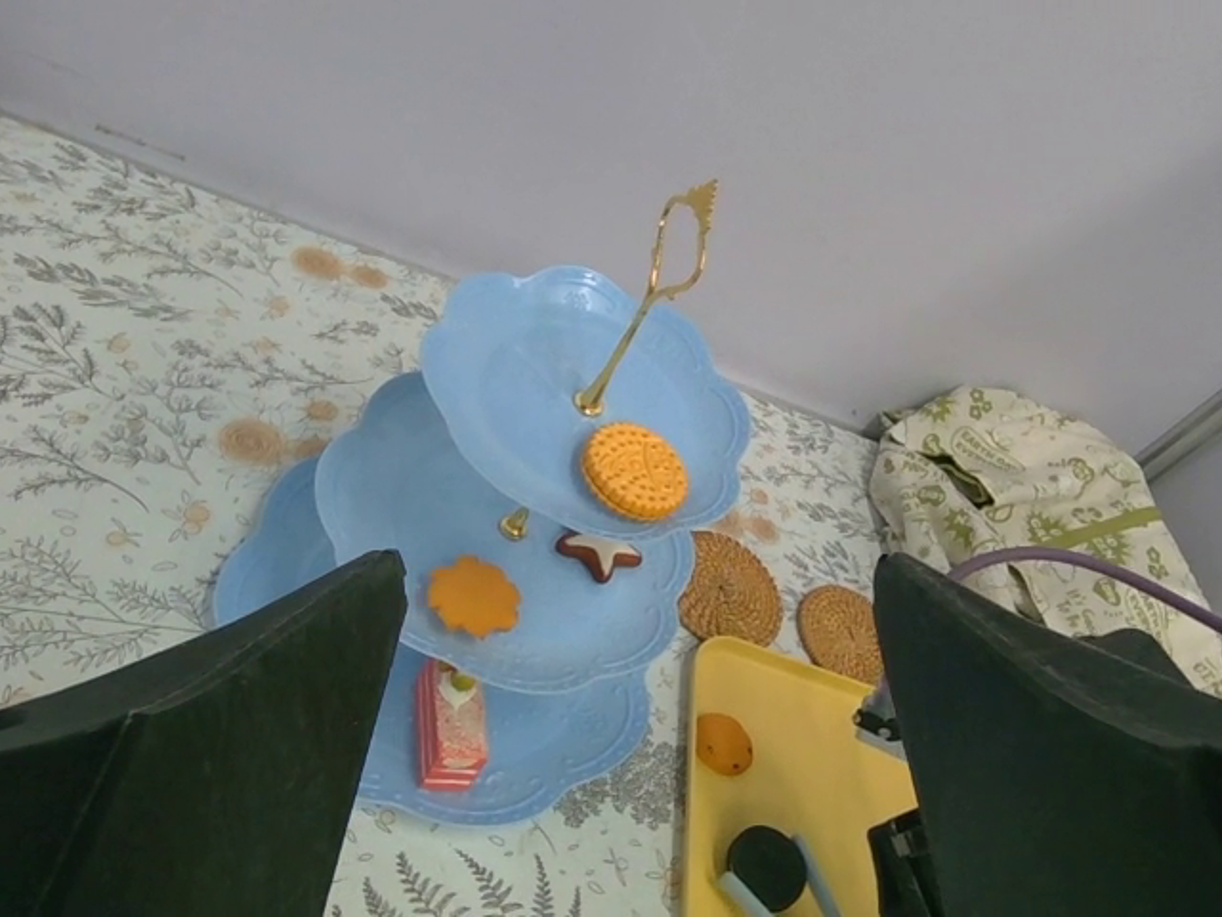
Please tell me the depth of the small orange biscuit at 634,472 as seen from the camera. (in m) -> Maybe 0.35 metres.
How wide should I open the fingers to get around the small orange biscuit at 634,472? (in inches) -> 2 inches
